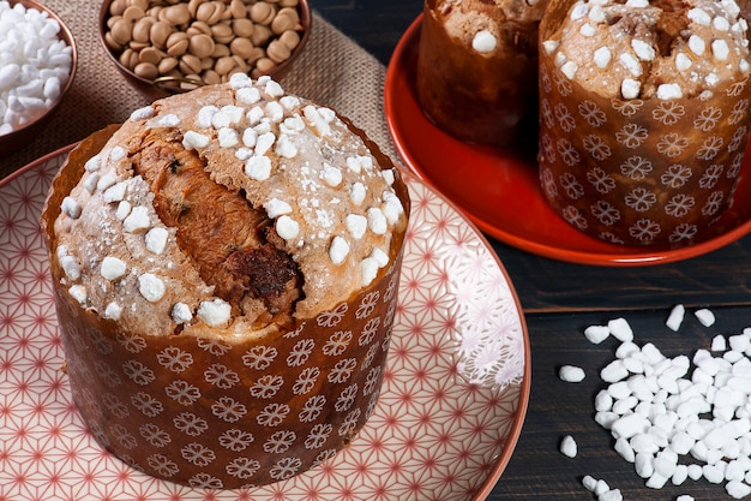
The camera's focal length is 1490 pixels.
Operator: Need depth of the brown paper mold at (222, 375) from the camera. Use centimeters. Tell me briefly.
Robot: About 47.9 centimeters.
Operator: Estimate the camera's range to the chocolate panettone at (226, 281). Use centimeters. Answer in a sentence.
Robot: It's 47.3 centimeters away.
Operator: Depth of pixel (259, 340) from the viewer? Use centimeters. Answer in a sentence.
Robot: It's roughly 47.1 centimeters from the lens.
Operator: I want to know how far pixel (446, 399) is from the camera. Use centimeters. Answer in a sentence.
Robot: I'd estimate 56.1 centimeters.
Operator: What depth would a depth sensor at the camera report for pixel (720, 191)? Use centimeters. Tell me briefly.
Robot: Around 62.3 centimeters.
Operator: If you measured straight from pixel (720, 191) to the brown paper mold at (222, 375) with a ruler, what would you get? Use centimeters. Answer in a sentence.
Robot: I get 25.0 centimeters.
Operator: Guess how far pixel (222, 69) is from the lens. Use centimeters. Tell me briefly.
Robot: Roughly 65.2 centimeters.
Operator: What's the straight distance from pixel (446, 399) over to the chocolate panettone at (226, 281)? Use centimeters. Tell me briefly.
Robot: approx 12.4 centimeters
